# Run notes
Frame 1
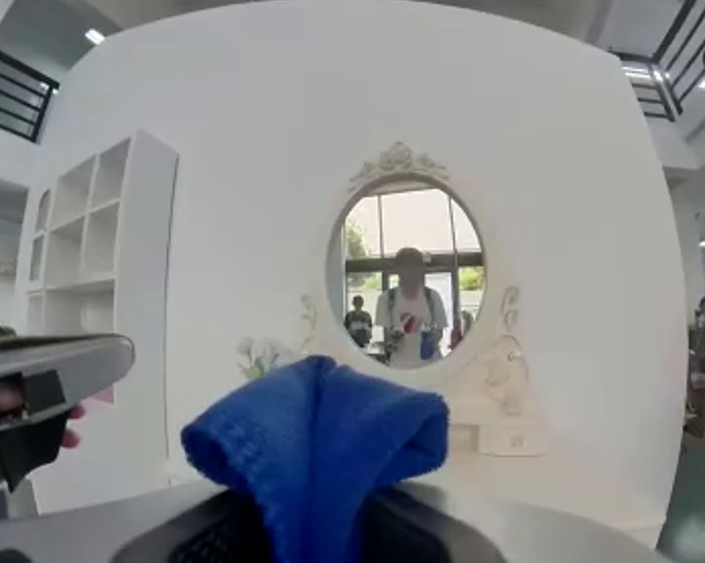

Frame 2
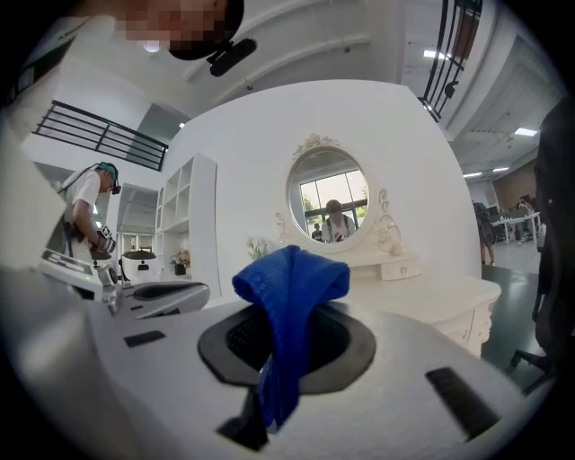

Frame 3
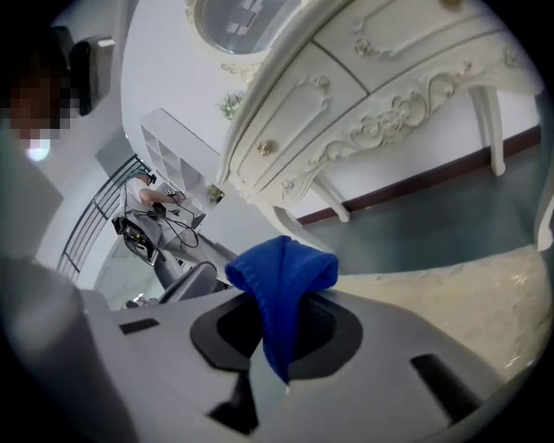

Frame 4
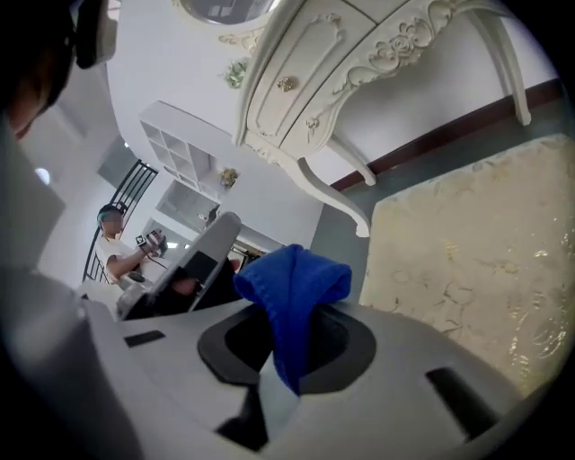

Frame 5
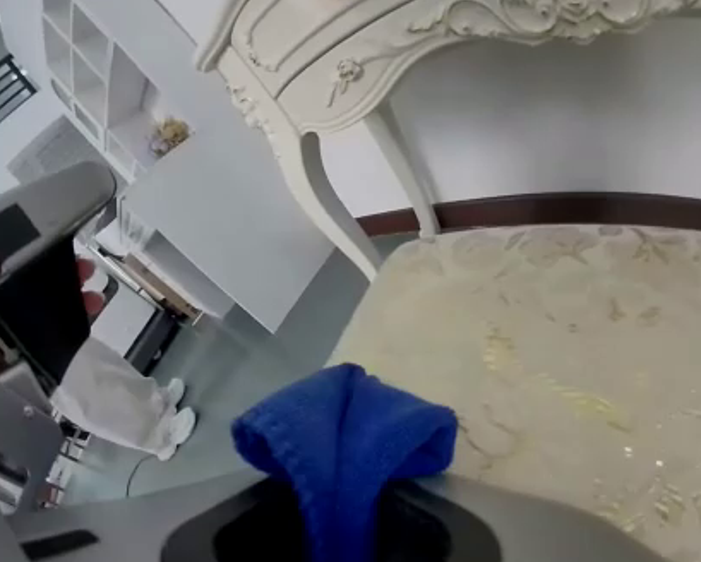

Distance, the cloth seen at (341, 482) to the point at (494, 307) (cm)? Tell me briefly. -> roughly 11.1 centimetres
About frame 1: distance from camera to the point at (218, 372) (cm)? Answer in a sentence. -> That's 102.1 centimetres.
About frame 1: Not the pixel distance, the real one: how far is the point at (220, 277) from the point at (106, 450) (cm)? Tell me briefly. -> 78.9 centimetres
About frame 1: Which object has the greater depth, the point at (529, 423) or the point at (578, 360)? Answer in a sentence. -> The point at (578, 360) is deeper.
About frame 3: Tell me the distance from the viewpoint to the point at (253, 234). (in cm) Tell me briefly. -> Close to 101.9 centimetres.
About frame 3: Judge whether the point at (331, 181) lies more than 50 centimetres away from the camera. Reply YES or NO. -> YES.
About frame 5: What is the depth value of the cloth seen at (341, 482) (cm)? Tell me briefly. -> Approximately 6.7 centimetres.
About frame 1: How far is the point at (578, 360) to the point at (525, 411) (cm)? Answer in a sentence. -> That's roughly 20.5 centimetres.
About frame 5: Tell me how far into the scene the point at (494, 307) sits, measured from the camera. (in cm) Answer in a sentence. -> The camera is 12.6 centimetres from the point at (494, 307).
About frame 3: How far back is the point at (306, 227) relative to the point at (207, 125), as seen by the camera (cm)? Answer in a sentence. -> It's 41.9 centimetres deeper.
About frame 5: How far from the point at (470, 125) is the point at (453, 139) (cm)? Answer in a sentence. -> My estimate is 6.5 centimetres.
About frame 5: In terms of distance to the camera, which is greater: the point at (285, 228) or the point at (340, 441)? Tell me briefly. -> Farther: the point at (285, 228)
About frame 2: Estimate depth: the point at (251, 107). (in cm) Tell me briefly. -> Approximately 113.7 centimetres.
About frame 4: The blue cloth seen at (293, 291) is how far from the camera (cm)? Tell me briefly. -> 8.4 centimetres from the camera.
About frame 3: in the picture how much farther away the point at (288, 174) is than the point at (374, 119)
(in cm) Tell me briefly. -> 15.8 centimetres.
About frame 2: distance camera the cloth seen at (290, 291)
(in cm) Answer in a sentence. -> The depth is 8.8 centimetres.
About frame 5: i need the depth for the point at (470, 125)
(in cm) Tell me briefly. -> Approximately 65.3 centimetres.
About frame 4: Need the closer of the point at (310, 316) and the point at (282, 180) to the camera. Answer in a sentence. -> That would be the point at (310, 316).
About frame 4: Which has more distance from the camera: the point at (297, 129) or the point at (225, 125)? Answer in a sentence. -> The point at (225, 125) is further.
